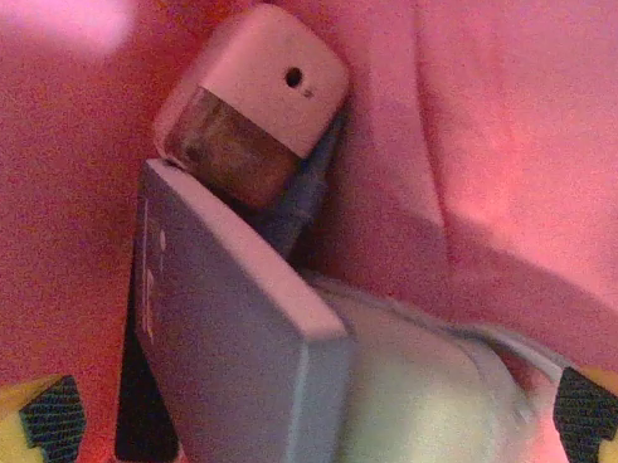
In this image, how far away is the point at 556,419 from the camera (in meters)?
0.097

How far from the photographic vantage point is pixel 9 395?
0.272 ft

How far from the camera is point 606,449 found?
3.18 inches

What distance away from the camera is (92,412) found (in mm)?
239

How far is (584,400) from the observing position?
0.086 meters

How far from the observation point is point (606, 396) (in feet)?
0.261
